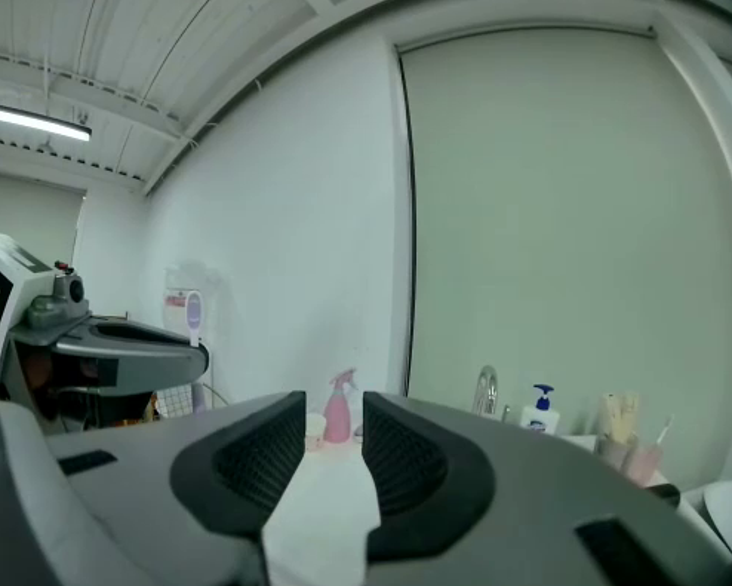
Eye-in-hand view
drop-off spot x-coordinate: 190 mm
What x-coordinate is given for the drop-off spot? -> The drop-off spot's x-coordinate is 190 mm.
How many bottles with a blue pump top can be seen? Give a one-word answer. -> One
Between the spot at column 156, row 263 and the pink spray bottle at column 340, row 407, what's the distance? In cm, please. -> 288 centimetres.
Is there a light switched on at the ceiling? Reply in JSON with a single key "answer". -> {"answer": "yes"}
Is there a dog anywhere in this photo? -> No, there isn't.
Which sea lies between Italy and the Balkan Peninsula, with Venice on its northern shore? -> It is the Adriatic Sea.
